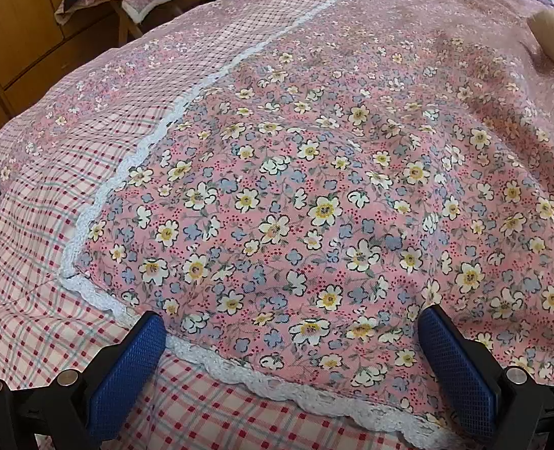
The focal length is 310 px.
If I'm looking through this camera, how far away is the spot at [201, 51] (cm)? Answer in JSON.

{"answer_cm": 22.5}

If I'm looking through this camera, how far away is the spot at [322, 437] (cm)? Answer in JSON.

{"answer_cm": 7.4}

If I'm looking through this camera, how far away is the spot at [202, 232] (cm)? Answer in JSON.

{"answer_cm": 11.3}

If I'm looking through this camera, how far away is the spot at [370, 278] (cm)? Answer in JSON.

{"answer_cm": 9.9}

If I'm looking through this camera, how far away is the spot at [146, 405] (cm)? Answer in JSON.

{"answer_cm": 8.3}

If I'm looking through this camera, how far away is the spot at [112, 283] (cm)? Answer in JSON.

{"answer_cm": 10.8}

